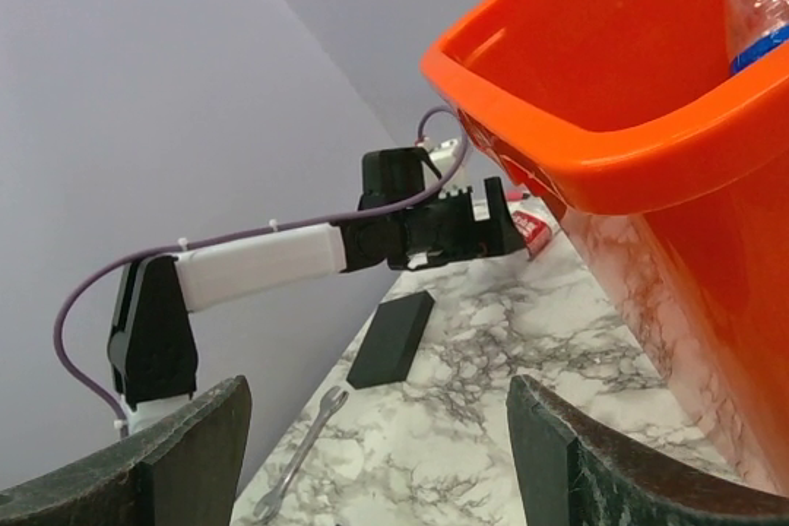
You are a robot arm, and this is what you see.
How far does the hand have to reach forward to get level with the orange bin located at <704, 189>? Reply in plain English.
1.6 inches forward.
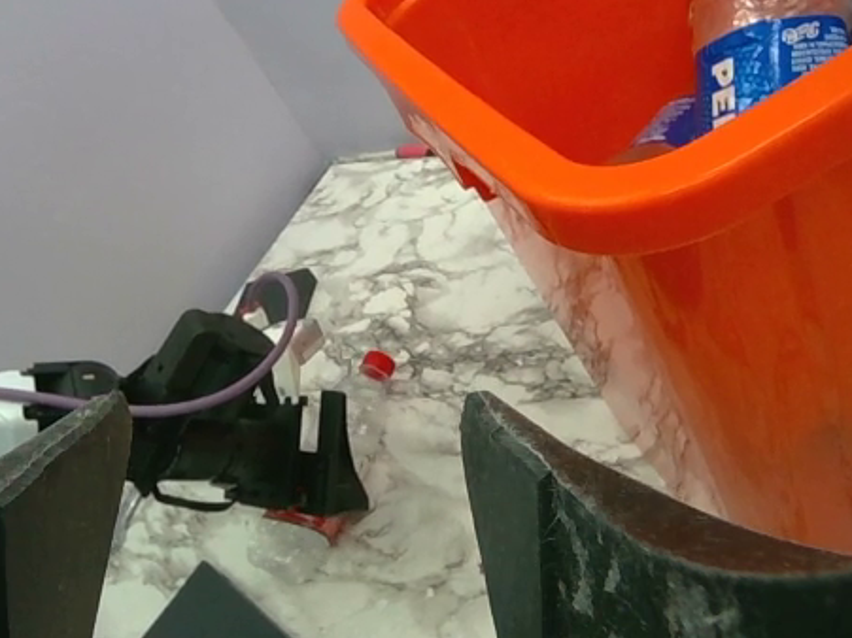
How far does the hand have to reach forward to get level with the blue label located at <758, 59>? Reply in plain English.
7.6 inches forward.
